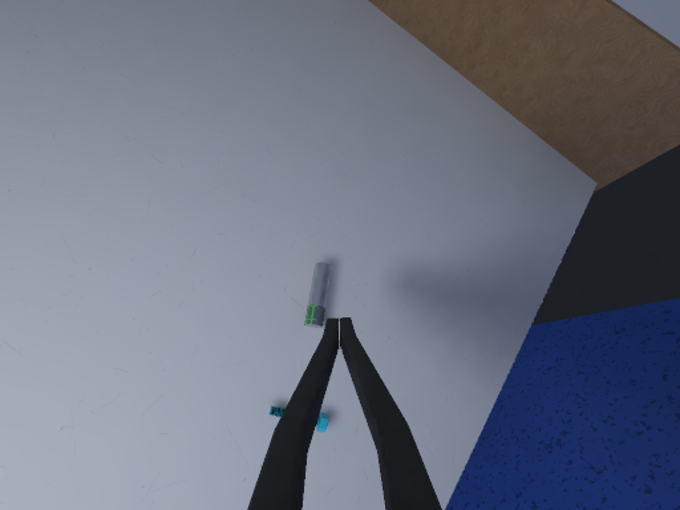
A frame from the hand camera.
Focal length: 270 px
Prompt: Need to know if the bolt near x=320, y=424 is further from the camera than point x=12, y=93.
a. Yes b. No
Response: b

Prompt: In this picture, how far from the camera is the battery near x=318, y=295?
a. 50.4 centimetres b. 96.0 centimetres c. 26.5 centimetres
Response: c

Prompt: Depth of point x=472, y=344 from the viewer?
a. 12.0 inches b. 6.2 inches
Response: a

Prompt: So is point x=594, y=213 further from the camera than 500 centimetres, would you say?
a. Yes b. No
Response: b

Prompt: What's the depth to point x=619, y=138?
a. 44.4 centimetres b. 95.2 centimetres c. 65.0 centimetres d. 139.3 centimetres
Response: a

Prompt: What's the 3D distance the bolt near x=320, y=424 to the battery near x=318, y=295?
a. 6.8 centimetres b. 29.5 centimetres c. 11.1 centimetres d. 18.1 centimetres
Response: c

